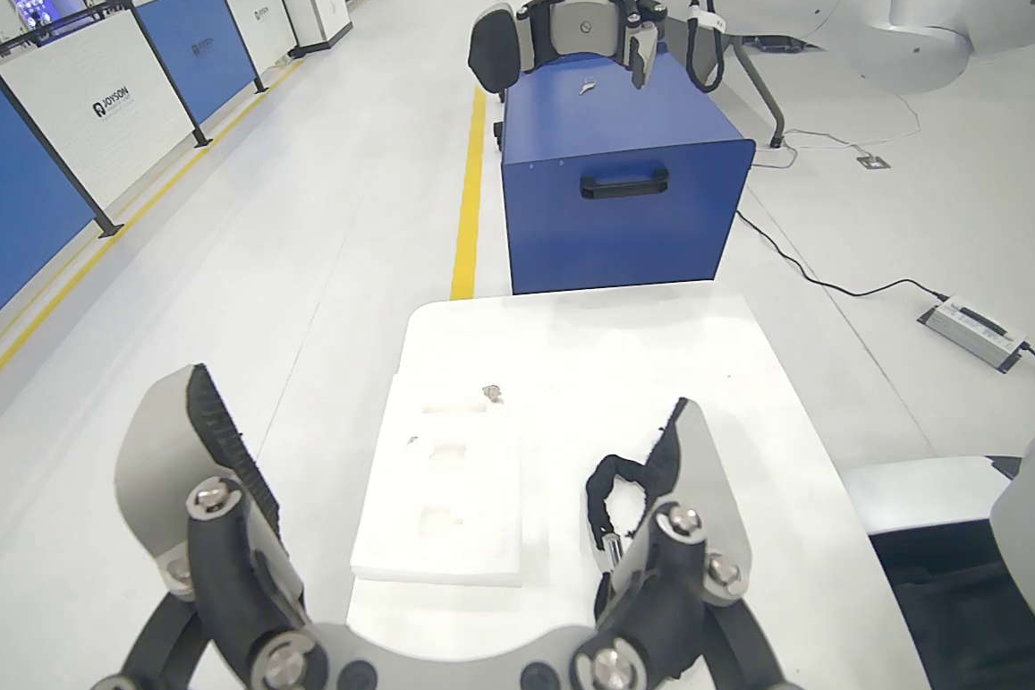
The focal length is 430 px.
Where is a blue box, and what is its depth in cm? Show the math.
Location: (623, 185)
Edges: (503, 179), (751, 160)
Span in the image = sqrt((751 - 503)**2 + (179 - 160)**2) = 249 px
True span ~ 40.2 cm
Depth = focal length * true span / span in the image = 430 * 40.2 / 249 = 69.4 cm
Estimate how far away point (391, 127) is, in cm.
313.1
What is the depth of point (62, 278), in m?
2.571
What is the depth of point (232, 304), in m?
2.031
